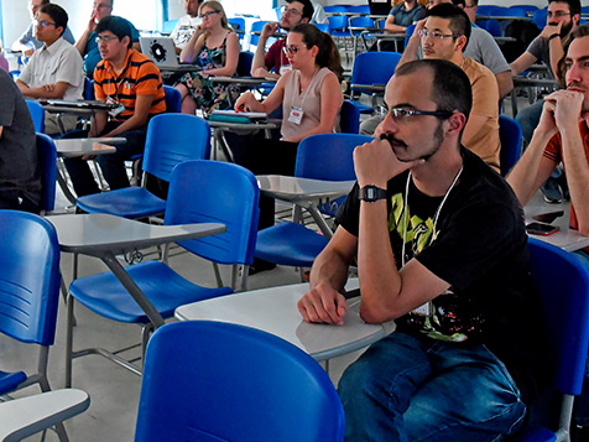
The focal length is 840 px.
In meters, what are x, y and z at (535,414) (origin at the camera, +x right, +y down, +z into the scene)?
(0.52, 0.41, 1.88)

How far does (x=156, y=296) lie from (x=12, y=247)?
614 mm

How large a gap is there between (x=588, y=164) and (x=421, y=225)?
0.82 metres

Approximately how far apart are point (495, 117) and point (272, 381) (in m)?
2.54

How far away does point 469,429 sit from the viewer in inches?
64.7

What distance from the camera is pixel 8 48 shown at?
9.92m

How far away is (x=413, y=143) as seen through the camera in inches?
70.4

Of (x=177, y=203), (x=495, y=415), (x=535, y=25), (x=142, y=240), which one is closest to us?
(x=495, y=415)

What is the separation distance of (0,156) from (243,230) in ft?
3.83

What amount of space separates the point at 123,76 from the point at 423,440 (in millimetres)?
3521

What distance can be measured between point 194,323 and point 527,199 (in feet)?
4.77

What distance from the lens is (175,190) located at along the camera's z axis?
285 centimetres

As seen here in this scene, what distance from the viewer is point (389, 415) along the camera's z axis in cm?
158

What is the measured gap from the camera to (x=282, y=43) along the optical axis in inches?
257

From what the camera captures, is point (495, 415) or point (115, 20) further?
point (115, 20)

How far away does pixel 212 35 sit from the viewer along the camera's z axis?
667cm

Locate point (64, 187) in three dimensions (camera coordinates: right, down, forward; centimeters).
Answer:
(-121, -18, 440)

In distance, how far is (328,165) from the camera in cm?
342

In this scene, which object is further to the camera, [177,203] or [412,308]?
[177,203]

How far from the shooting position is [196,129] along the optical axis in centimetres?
364

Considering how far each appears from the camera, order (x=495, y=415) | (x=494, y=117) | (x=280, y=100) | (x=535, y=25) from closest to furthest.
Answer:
(x=495, y=415)
(x=494, y=117)
(x=280, y=100)
(x=535, y=25)

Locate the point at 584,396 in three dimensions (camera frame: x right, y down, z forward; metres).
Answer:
(0.70, 0.42, 2.09)

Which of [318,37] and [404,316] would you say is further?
[318,37]
